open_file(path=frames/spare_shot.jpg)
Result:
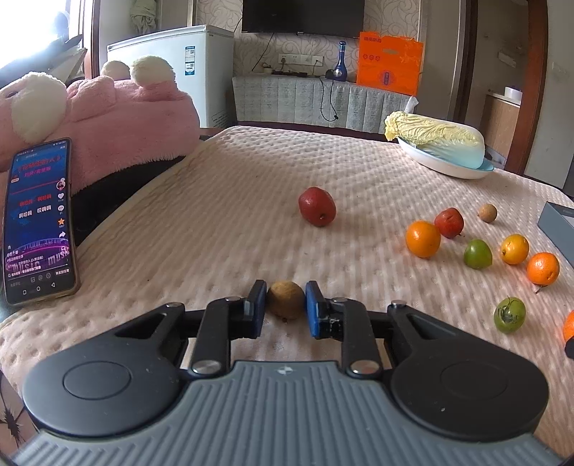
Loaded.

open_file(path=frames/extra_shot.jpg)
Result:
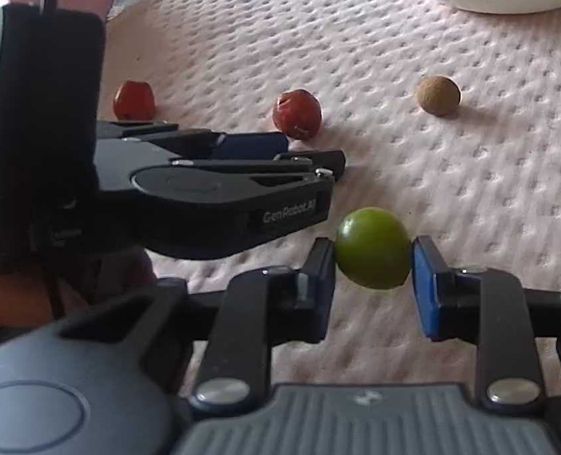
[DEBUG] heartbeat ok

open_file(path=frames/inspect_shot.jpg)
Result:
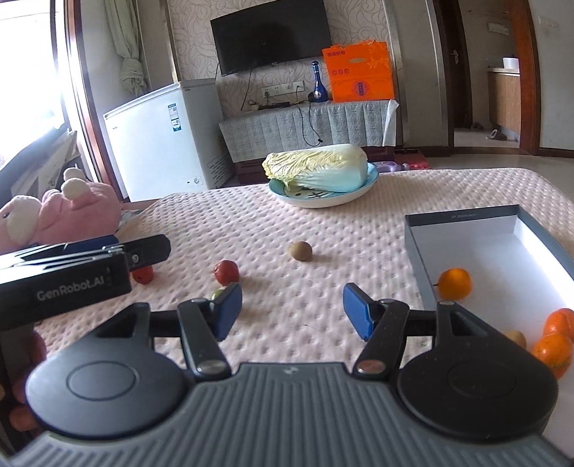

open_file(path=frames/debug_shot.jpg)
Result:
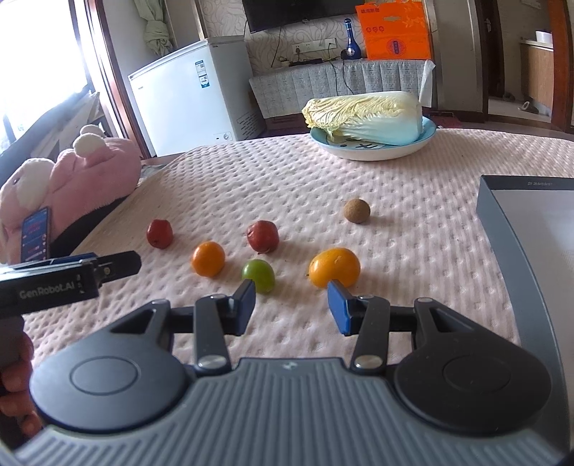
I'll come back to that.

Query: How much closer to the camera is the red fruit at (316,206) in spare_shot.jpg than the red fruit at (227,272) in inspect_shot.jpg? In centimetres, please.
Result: 8
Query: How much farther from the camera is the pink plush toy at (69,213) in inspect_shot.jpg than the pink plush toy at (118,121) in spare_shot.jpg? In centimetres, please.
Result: 17
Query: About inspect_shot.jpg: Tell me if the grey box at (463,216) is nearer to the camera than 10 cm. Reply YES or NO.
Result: NO
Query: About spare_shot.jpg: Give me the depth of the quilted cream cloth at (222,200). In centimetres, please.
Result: 27
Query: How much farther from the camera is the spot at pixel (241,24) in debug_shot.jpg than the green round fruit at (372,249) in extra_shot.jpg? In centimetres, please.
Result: 161
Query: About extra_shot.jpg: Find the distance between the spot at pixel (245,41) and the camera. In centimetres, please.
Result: 42
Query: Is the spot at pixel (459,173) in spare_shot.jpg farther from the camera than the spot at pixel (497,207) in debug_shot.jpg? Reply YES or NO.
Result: YES
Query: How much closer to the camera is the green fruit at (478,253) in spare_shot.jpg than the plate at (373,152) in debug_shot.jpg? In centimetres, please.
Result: 13
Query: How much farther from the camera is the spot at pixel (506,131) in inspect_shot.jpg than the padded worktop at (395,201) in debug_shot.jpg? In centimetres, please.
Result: 189
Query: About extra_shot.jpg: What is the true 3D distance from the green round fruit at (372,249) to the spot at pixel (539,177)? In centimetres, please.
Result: 15
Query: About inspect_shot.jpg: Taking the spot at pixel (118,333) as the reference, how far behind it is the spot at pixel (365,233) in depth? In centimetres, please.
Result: 29
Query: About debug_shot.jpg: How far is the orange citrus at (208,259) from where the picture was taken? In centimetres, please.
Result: 23
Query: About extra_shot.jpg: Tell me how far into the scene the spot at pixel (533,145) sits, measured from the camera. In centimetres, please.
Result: 25
